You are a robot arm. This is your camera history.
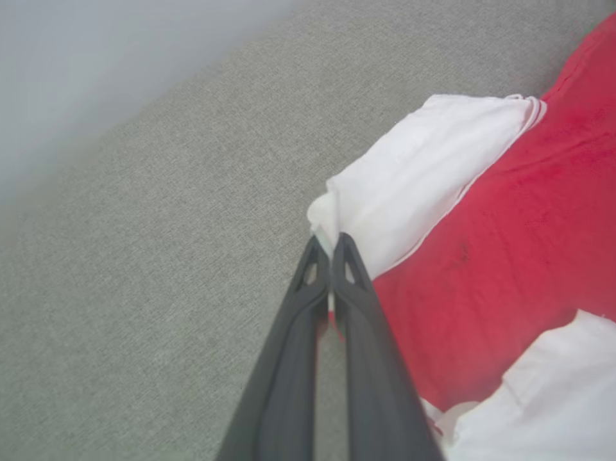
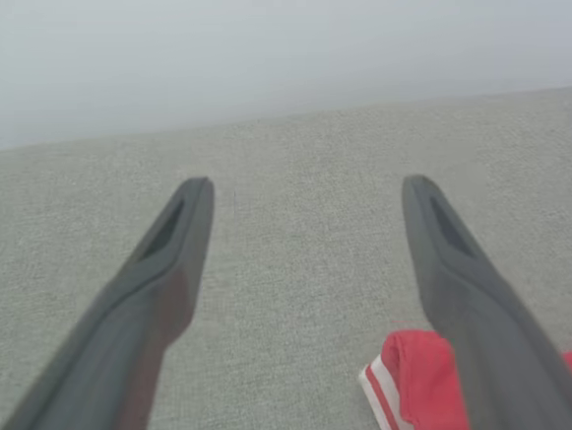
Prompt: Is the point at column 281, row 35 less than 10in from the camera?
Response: no

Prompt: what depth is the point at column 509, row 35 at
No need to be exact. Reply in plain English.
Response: 25in or so.

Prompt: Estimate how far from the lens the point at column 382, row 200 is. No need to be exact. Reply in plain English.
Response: About 14in from the camera.

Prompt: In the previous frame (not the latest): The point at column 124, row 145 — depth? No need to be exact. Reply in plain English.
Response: Roughly 12in from the viewpoint.

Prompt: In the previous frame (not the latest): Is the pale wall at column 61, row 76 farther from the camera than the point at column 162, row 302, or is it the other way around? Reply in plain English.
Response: The pale wall at column 61, row 76, I'd say.

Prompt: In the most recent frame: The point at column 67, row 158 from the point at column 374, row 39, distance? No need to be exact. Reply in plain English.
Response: Estimated: 16in.

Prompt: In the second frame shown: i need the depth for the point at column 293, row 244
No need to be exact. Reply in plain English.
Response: It's 13in away.

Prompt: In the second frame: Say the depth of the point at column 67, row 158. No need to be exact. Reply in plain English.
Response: About 18in.

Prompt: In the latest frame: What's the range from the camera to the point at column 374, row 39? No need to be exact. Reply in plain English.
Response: That's 25in.

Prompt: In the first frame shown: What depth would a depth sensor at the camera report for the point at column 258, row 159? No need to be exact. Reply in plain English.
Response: 10in.

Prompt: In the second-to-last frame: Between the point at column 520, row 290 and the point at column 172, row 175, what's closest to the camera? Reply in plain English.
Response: The point at column 520, row 290, by the look of it.

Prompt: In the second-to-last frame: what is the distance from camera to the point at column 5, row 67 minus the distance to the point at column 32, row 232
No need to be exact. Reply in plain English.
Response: Just about 3in.

